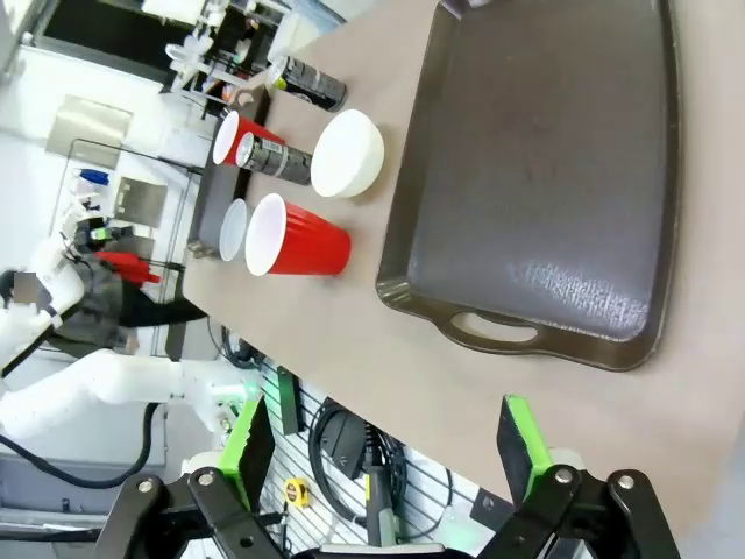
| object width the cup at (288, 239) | 8.0 cm |
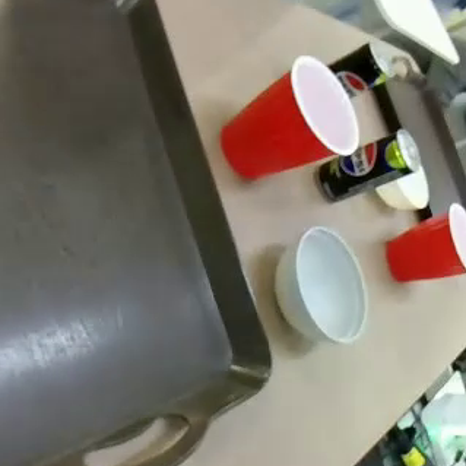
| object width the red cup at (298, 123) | 7.9 cm |
